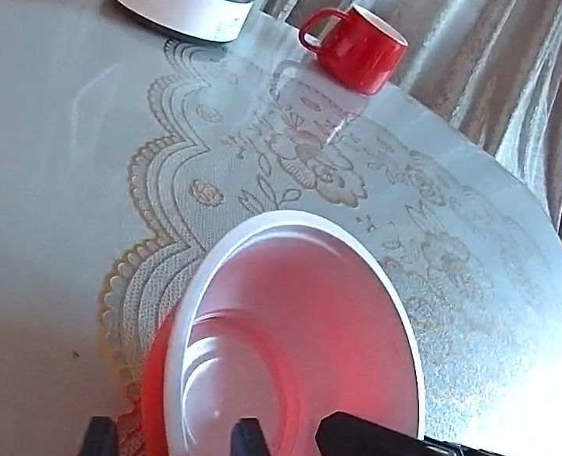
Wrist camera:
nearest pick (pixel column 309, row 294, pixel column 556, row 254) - Pixel column 309, row 294
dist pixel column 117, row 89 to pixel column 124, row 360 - 19 cm
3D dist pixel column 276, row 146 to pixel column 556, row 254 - 57 cm
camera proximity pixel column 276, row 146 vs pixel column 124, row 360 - Pixel column 124, row 360
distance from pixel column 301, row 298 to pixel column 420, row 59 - 165 cm
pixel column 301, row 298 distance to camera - 18 cm
